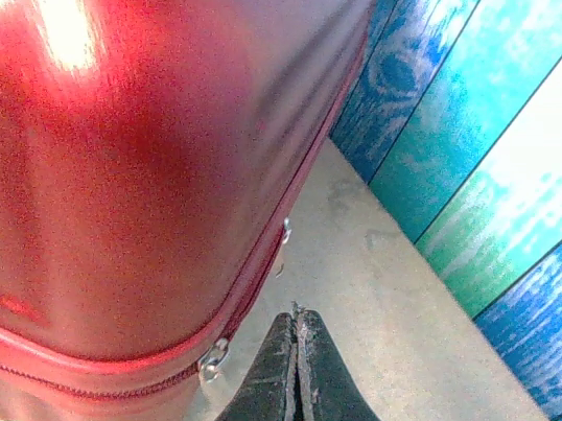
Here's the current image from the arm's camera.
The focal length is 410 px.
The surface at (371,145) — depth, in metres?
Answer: 0.482 metres
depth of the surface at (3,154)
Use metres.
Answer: 0.080 metres
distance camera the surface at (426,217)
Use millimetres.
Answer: 421 millimetres
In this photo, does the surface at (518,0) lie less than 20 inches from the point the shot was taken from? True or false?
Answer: True
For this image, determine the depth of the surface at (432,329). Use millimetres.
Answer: 348 millimetres
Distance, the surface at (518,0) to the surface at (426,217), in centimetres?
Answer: 21.0 centimetres
